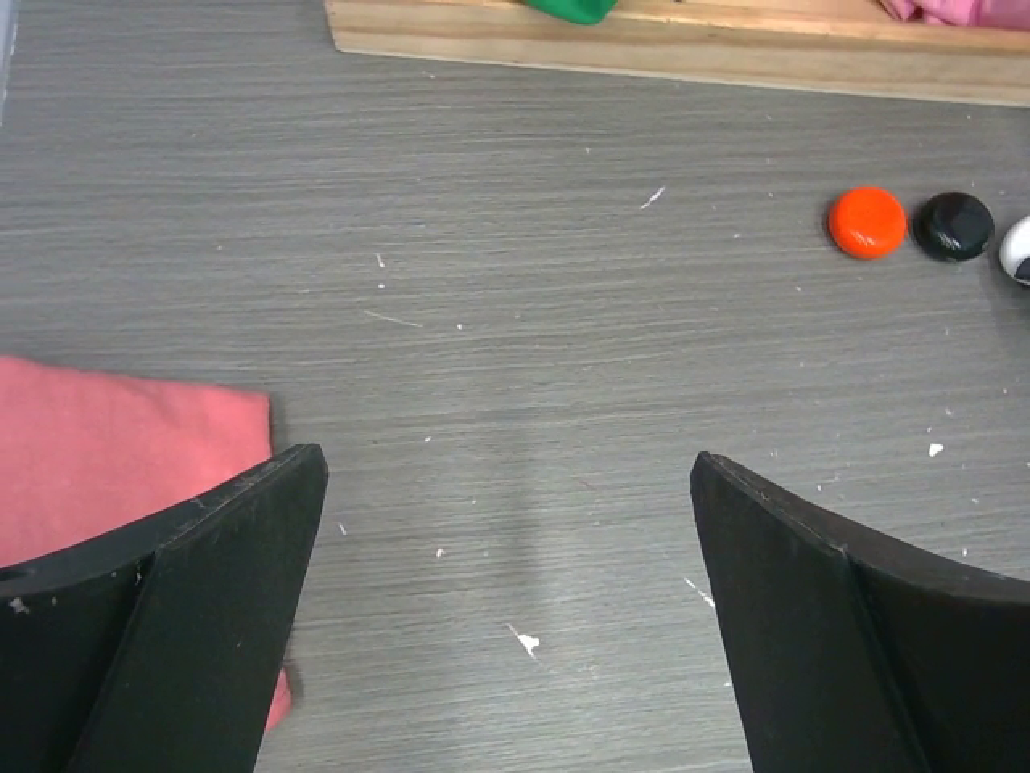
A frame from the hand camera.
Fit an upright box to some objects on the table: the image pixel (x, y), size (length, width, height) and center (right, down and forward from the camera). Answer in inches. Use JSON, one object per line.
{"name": "orange button", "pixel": [868, 223], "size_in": [1.9, 1.8, 0.8], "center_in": [9.2, -4.2, 16.4]}
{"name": "black button", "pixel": [951, 226], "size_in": [1.8, 1.7, 0.7], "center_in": [11.5, -4.1, 16.6]}

